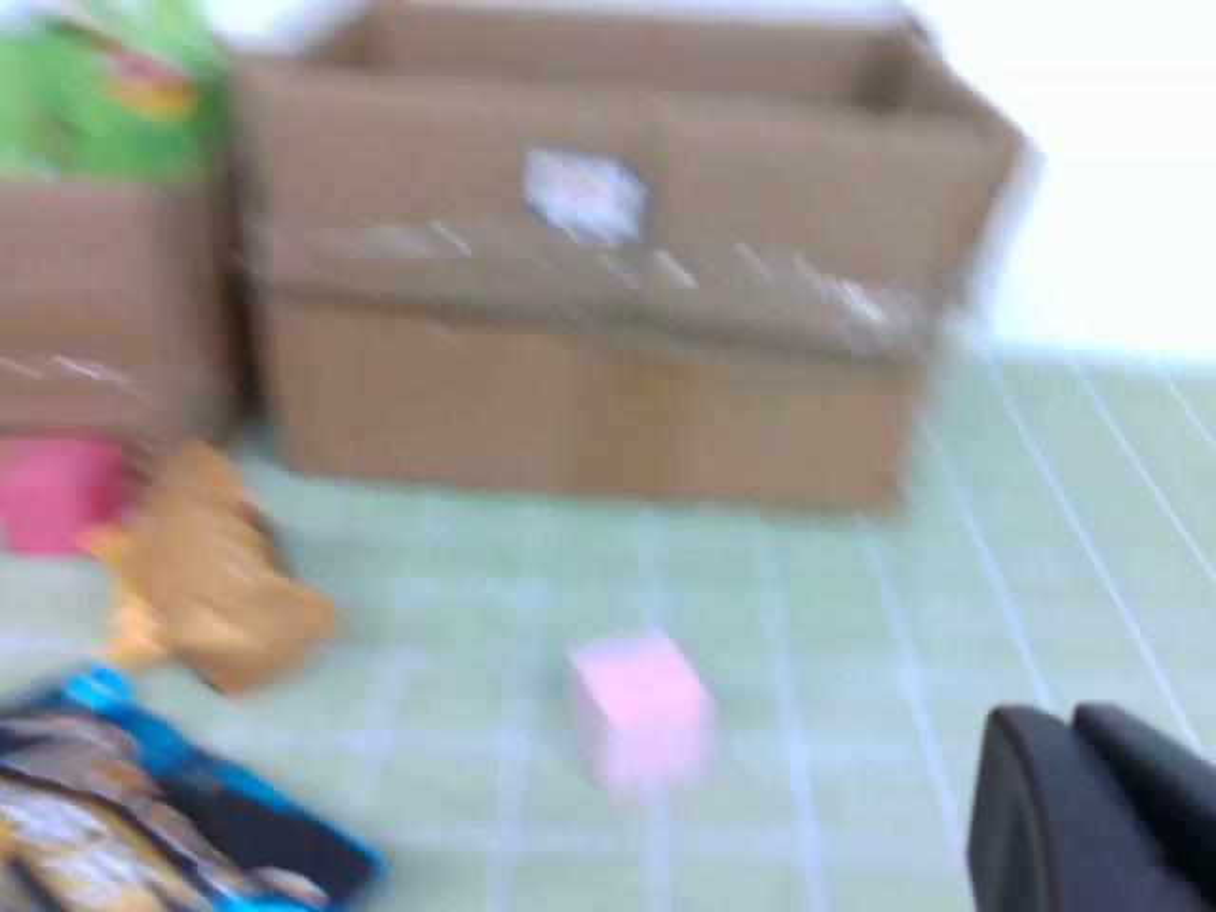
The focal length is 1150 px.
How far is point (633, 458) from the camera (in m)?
0.514
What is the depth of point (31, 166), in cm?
42.6
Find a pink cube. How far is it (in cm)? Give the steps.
Position in the image: (641, 709)
Endpoints: (576, 729), (705, 690)
Size in pixels = sqrt((705 - 576)**2 + (729 - 690)**2) = 135 px
True size ~ 4.6 cm
Depth = focal length * true size / size in pixels = 1150 * 4.6 / 135 = 39.2 cm
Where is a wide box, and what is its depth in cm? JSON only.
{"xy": [608, 380], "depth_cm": 48.8}
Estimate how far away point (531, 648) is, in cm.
44.1
